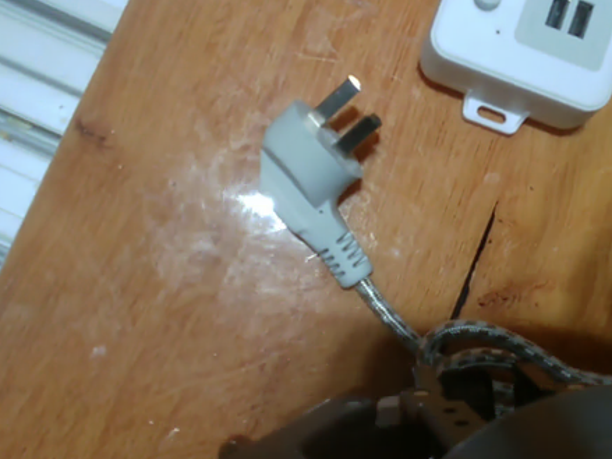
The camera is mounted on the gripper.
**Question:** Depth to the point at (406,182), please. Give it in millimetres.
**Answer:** 250 millimetres

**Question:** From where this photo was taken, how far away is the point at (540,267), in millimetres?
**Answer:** 246 millimetres

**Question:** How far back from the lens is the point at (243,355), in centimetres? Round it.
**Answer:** 25 centimetres

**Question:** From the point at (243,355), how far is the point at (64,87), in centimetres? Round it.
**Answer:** 13 centimetres

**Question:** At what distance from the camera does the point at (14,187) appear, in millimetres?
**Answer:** 255 millimetres

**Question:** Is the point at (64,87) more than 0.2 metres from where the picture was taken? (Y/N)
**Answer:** Y

